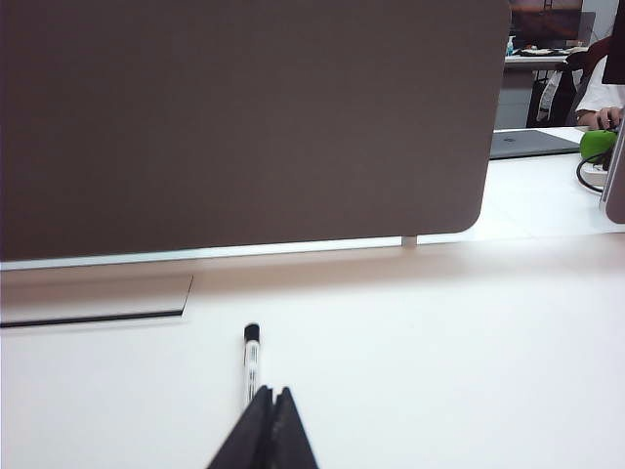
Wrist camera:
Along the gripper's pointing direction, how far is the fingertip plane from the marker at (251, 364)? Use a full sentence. Looking down the gripper's axis, the fingertips are behind the marker at (251, 364) by 24.5 cm.
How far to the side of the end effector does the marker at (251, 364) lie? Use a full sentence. Centering the tool tip on the marker at (251, 364) calls for a sideways translation of 6.3 cm to the left.
